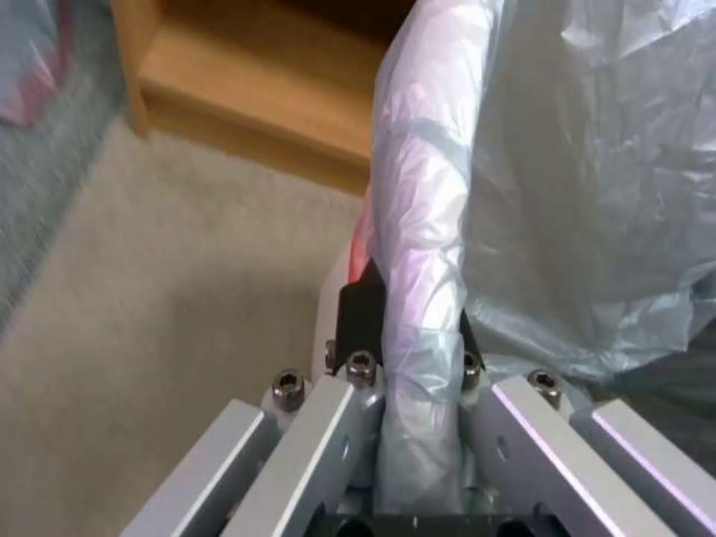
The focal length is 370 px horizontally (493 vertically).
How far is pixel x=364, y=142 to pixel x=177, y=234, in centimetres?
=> 23.3 centimetres.
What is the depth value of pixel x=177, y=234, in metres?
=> 0.407 metres.
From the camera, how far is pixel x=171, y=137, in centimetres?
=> 45.2 centimetres.
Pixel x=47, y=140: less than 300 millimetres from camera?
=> No.
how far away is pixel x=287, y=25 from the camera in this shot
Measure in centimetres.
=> 50.5 centimetres.
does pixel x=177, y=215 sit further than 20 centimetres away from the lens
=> Yes.
